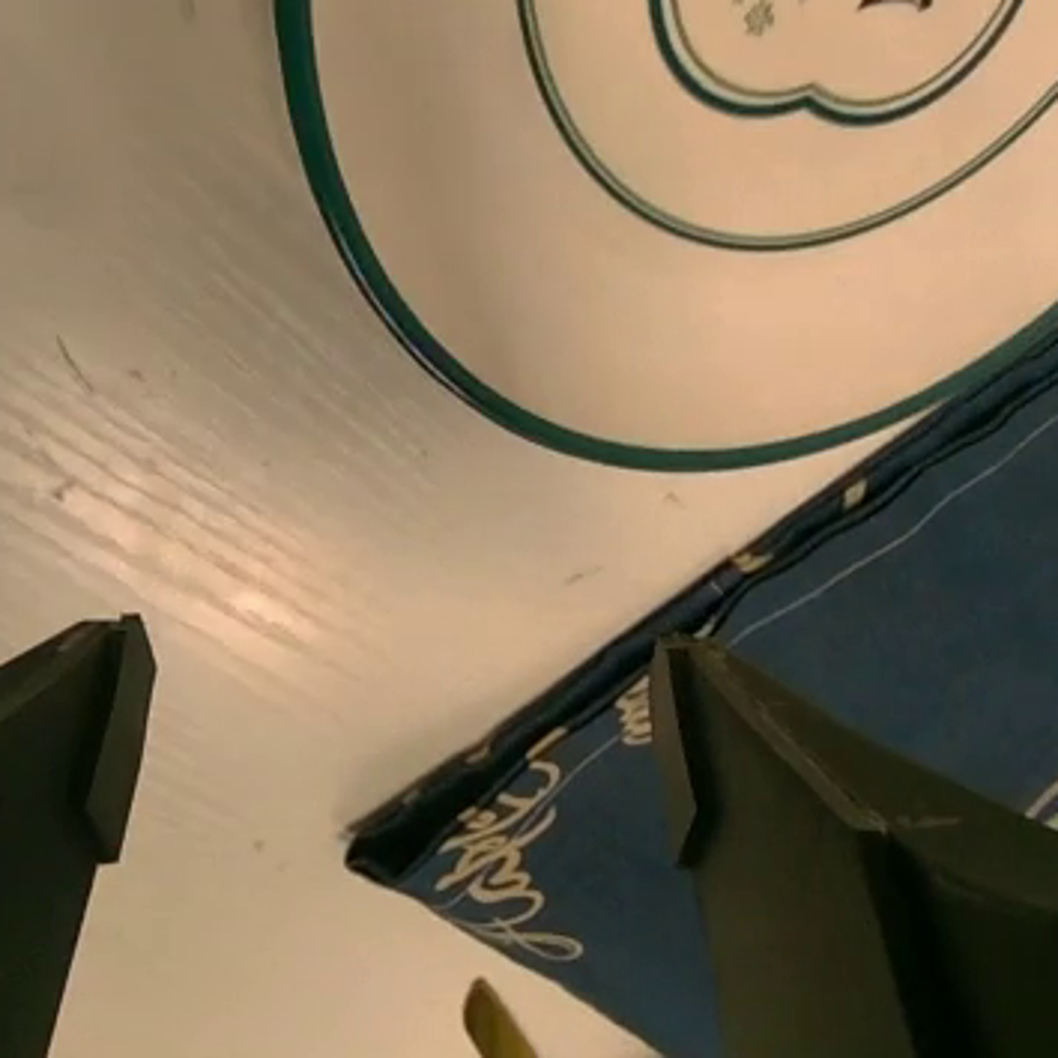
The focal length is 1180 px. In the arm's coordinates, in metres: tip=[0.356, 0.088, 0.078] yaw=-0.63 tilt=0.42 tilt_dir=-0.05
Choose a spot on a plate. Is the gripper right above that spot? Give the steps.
Plate: at (727, 118)
Going straight down, the gripper lands at: (269, 398)
Offset right in the image ≈ 0.076 m
Offset up in the image ≈ 0.042 m
Image right, in the arm's axes = (cos(yaw), sin(yaw)) = (cos(-0.63), sin(-0.63)) = (0.808, -0.589)
Image up, in the arm's axes = (-sin(yaw), cos(yaw)) = (0.589, 0.808)
Move = offset right · image right + offset up · image up = 0.076 · (0.808, -0.589) + 0.042 · (0.589, 0.808) = (0.086, -0.011) m
Target = tip + move = (0.356, 0.088) + (0.086, -0.011) = (0.442, 0.077) m
Distance to move = √(0.086² + (-0.011)²) = 0.087 m
Lined up (within 0.02 m)? 0.087 ≥ 0.02, so no
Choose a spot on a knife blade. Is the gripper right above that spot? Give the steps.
Knife blade: at (509, 1053)
Going straight down, the gripper lands at: (269, 398)
Offset right in the image ≈ 0.058 m
Offset up in the image ≈ -0.268 m
Image right, in the arm's axes = (cos(yaw), sin(yaw)) = (cos(-0.63), sin(-0.63)) = (0.808, -0.589)
Image up, in the arm's axes = (-sin(yaw), cos(yaw)) = (0.589, 0.808)
Move = offset right · image right + offset up · image up = 0.058 · (0.808, -0.589) + (-0.268) · (0.589, 0.808) = (-0.111, -0.251) m
Target = tip + move = (0.356, 0.088) + (-0.111, -0.251) = (0.245, -0.163) m
Distance to move = √((-0.111)² + (-0.251)²) = 0.274 m
Lined up (within 0.02 m)? 0.274 ≥ 0.02, so no
